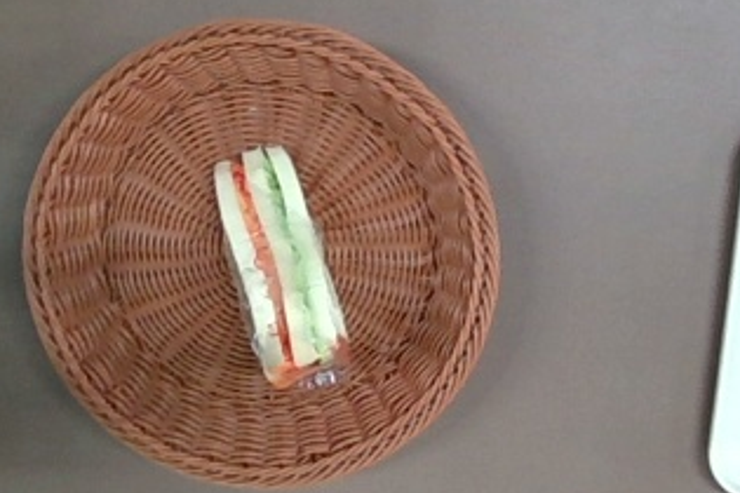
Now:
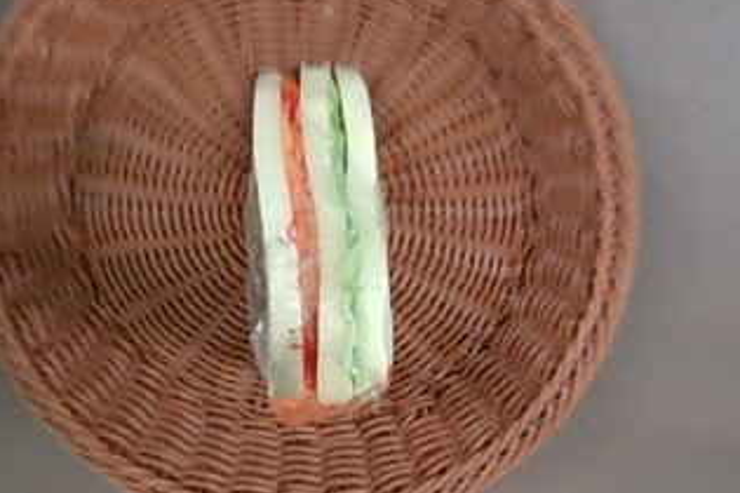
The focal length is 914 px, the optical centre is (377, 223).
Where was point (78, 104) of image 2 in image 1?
[97, 214]
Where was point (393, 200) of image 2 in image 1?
[328, 228]
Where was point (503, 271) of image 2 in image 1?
[420, 260]
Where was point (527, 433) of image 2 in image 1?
[457, 368]
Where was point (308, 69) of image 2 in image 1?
[247, 152]
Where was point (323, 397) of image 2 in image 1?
[297, 363]
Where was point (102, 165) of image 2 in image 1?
[123, 253]
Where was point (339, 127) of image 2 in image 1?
[275, 187]
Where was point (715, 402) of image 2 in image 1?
[601, 320]
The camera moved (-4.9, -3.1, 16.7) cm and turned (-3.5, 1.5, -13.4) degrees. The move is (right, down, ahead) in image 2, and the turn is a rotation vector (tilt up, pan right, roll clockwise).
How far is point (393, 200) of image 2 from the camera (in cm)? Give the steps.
Match in image 1: (328, 228)
Lens distortion: small
With the camera's turn undone = (328, 228) rotated by (3.5, -1.5, 13.4) degrees = (311, 158)
Disparity in x = 311 − 393 = -82 px
Pixels from centre = 311 − 377 = -66 px
Depth = (focal length × move right − pixels from centre × move ahead) ÷ disparity = (914 × (-4.9) − (-66) × 16.7) ÷ (-82) = (-4478.6 − (-1102.2)) ÷ (-82) = -3376.4 ÷ (-82) = 41.2 cm
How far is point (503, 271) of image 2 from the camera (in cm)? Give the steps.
Match in image 1: (420, 260)
Lens distortion: small
With the camera's turn undone = (420, 260) rotated by (3.5, -1.5, 13.4) degrees = (393, 211)
Disparity in x = 393 − 503 = -110 px
Pixels from centre = 393 − 377 = 16 px
Depth = (focal length × move right − pixels from centre × move ahead) ÷ disparity = (914 × (-4.9) − 16 × 16.7) ÷ (-110) = (-4478.6 − 267.2) ÷ (-110) = -4745.8 ÷ (-110) = 43.1 cm
